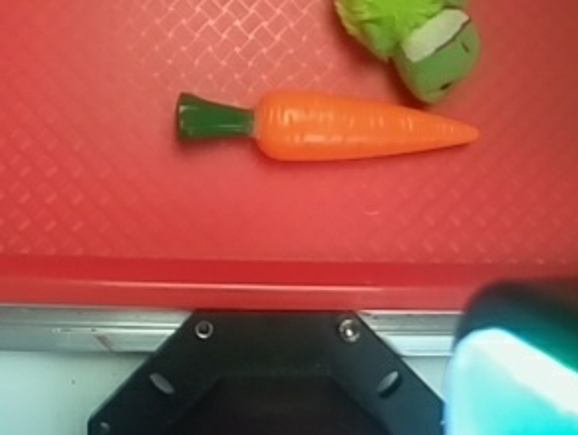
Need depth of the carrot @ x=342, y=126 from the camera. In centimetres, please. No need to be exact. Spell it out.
Twenty-six centimetres
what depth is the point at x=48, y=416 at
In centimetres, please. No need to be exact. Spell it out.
Twenty-eight centimetres
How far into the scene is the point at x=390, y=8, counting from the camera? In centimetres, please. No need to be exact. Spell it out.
Twenty-five centimetres
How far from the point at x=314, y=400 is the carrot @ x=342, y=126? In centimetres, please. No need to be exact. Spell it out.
Ten centimetres
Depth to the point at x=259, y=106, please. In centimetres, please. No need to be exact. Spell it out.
Twenty-six centimetres
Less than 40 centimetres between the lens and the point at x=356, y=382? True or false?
True
